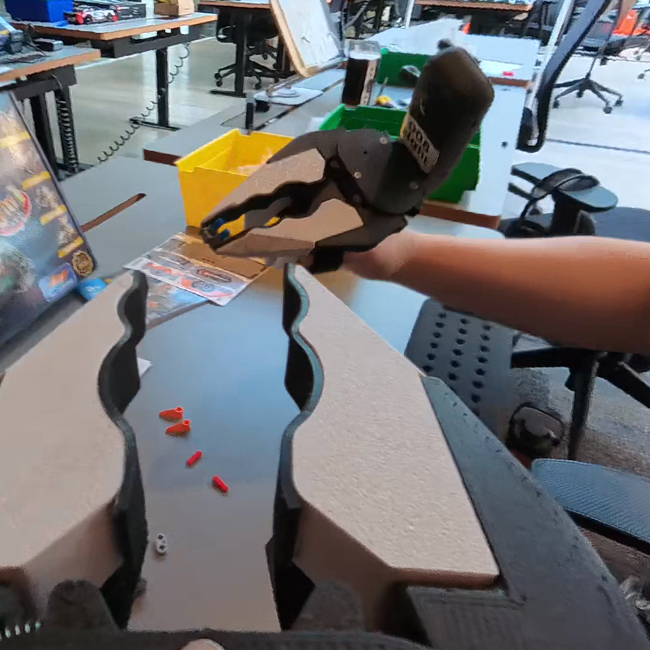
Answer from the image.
Q: I want to know how far pixel (482, 385) is from the camera. Tell me briefly.
A: 53.6 cm, roughly.
Q: I want to know how far pixel (432, 94) is from the camera. Tell me briefly.
A: 32.7 cm, roughly.
Q: I want to know how far pixel (591, 567) is from the camera. Tell me briefly.
A: 7.2 cm, roughly.
Q: I want to know how far pixel (481, 524) is from the camera. Tell me briefly.
A: 7.4 cm, roughly.
